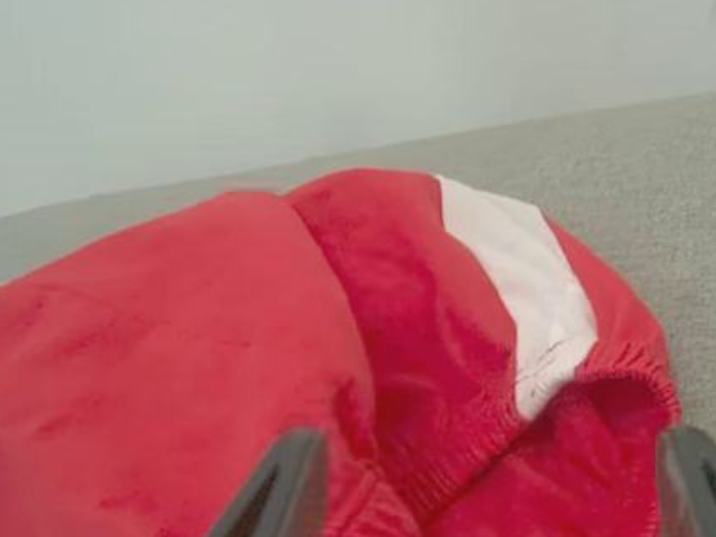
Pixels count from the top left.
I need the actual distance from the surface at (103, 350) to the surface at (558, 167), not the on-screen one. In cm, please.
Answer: 19.2
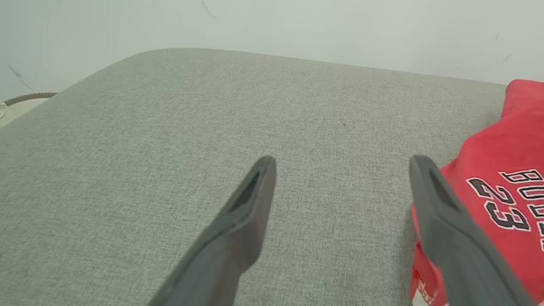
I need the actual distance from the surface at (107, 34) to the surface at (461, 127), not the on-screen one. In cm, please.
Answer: 64.7
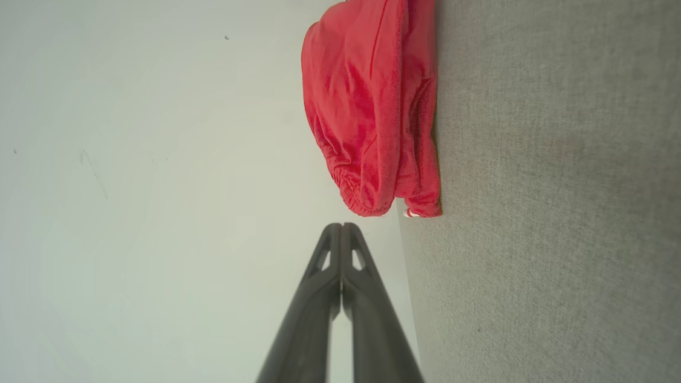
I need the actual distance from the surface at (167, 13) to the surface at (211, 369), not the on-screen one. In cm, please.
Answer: 70.6
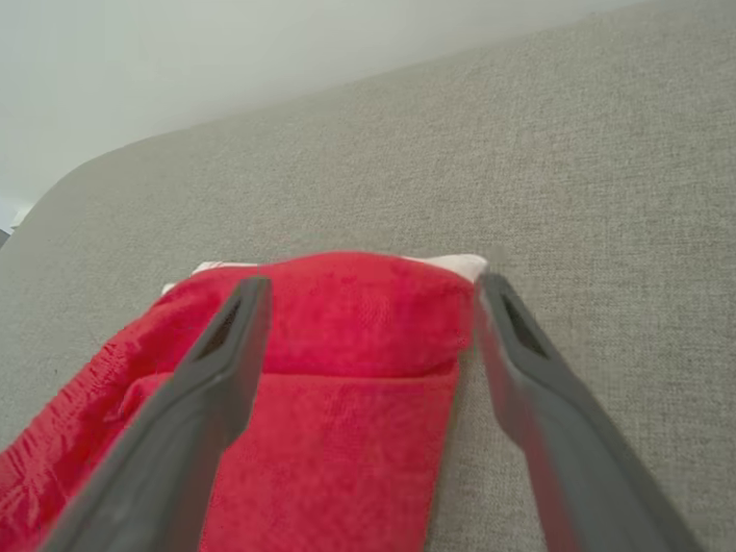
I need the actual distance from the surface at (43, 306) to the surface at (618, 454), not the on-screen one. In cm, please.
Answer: 34.9
